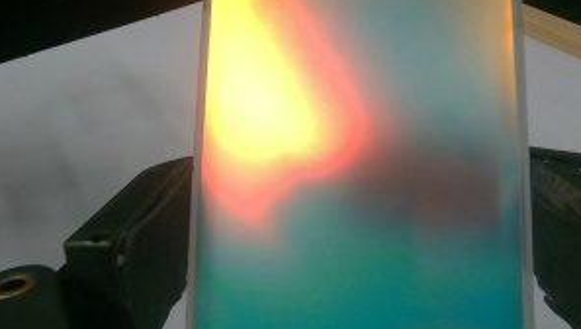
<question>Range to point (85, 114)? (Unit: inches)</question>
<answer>about 13.0 inches</answer>
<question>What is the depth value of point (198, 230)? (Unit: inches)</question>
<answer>about 3.1 inches</answer>
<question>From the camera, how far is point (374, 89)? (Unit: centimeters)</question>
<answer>about 8.0 centimeters</answer>
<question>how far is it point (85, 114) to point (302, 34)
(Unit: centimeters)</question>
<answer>about 29.4 centimeters</answer>
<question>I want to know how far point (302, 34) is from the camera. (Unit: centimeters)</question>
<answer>about 8.2 centimeters</answer>
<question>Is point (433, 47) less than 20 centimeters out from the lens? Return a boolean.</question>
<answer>true</answer>
